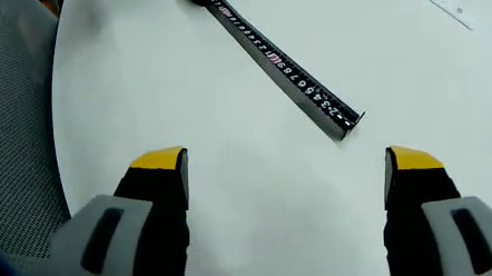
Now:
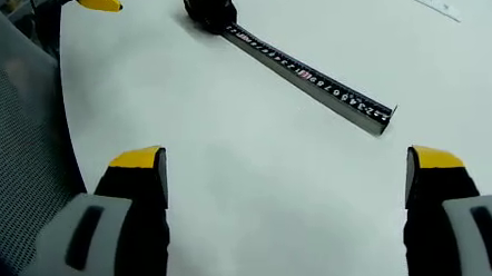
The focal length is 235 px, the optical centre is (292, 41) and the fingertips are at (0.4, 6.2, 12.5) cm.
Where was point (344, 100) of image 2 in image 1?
[308, 94]
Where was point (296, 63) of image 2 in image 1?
[269, 45]
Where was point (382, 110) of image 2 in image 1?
[347, 113]
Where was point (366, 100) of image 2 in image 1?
[333, 99]
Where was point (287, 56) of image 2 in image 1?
[262, 36]
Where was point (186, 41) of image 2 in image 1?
[173, 9]
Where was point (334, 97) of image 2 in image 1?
[298, 88]
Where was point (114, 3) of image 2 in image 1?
out of view
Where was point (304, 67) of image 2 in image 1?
[276, 50]
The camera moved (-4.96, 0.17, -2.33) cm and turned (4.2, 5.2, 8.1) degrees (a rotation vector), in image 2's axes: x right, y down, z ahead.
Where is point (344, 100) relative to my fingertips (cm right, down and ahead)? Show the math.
In image 1: (308, 94)
Lens distortion: small
With the camera's turn undone = (308, 94) rotated by (-4.2, -5.2, -8.1) degrees = (295, 111)
Shift in x = 295 − 344 = -49 px
Pixels from centre = 295 − 292 = 3 px
Depth = (focal length × move right − pixels from centre × move ahead) / shift = (235 × (-4.96) − 3 × (-2.33)) / (-49) = (-1165.6 − (-6.99)) / (-49) = -1158.61 / (-49) = 23.6 cm
Right of the camera ≈ 5.5 cm
Down from the camera ≈ 6.3 cm
From the fingertips = (right, down, depth) − fingertips = (5.5, 6.3, 23.6) − (0.4, 6.2, 12.5) = (5.1, 0.1, 11.1) cm
Between the fingers? no
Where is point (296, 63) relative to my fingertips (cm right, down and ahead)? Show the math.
In image 1: (269, 45)
Lens distortion: small
With the camera's turn undone = (269, 45) rotated by (-4.2, -5.2, -8.1) degrees = (249, 67)
Shift in x = 249 − 296 = -47 px
Pixels from centre = 249 − 292 = -43 px
Depth = (focal length × move right − pixels from centre × move ahead) / shift = (235 × (-4.96) − (-43) × (-2.33)) / (-47) = (-1165.6 − 100.19) / (-47) = -1265.79 / (-47) = 26.9 cm
Right of the camera = (x − centre x) × depth / focal length = (296 − 292) × 26.9 / 235 = 0.5 cm
Down from the camera = (y − centre y) × depth / focal length = (63 − 41) × 26.9 / 235 = 2.5 cm
From the fingertips = (right, down, depth) − fingertips = (0.5, 2.5, 26.9) − (0.4, 6.2, 12.5) = (0.1, -3.7, 14.4) cm
Between the fingers? no
